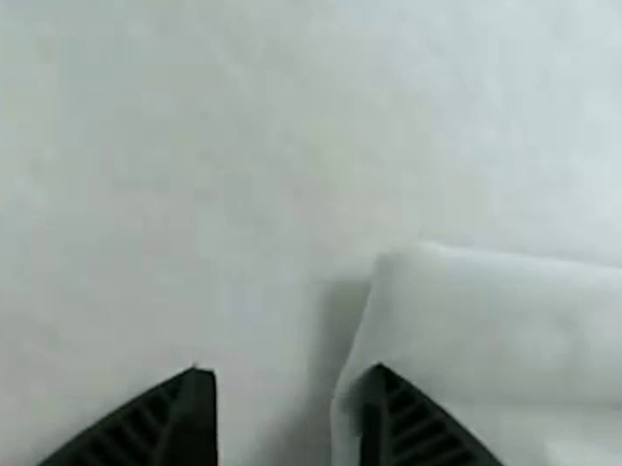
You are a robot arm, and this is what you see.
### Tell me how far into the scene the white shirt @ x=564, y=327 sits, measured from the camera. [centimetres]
14.2 centimetres

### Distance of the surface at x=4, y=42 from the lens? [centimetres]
12.8 centimetres

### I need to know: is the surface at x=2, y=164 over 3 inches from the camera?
Yep

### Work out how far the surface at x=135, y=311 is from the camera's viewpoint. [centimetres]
13.0 centimetres

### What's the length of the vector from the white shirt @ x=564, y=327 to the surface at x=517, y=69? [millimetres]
48 millimetres

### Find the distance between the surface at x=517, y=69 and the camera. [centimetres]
14.9 centimetres

